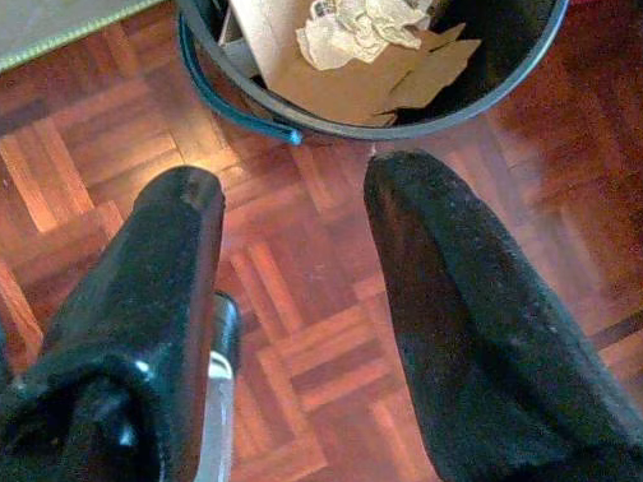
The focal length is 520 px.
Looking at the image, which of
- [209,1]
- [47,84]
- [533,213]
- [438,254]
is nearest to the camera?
[438,254]

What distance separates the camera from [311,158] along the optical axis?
0.643 metres

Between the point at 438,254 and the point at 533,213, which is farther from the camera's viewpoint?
the point at 533,213

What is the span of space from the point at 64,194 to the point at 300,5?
362 mm

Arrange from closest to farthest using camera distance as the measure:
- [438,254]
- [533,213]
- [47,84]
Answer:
[438,254]
[47,84]
[533,213]

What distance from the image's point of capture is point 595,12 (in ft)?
2.240

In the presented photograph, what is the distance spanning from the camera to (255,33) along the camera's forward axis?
44.8 centimetres

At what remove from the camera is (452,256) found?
66 mm

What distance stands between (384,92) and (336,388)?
383mm

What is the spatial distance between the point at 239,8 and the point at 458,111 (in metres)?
0.211

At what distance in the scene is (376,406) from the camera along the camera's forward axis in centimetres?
68.1

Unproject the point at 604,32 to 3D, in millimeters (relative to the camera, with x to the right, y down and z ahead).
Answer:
(376, -279, 688)

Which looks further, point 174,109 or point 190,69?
point 174,109

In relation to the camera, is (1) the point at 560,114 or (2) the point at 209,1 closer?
(2) the point at 209,1

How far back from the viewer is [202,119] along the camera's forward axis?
2.019ft

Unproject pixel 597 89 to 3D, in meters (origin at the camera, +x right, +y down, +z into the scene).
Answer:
(0.368, -0.203, 0.693)

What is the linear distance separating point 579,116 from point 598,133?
3.5cm

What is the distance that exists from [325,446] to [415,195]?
2.165 feet

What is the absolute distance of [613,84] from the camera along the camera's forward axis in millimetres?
695

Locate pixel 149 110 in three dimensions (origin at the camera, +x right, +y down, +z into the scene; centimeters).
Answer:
(-21.2, -16.1, 60.8)

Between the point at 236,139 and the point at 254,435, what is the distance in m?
0.376

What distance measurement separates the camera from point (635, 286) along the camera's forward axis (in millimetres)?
723

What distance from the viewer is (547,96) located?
0.687 meters
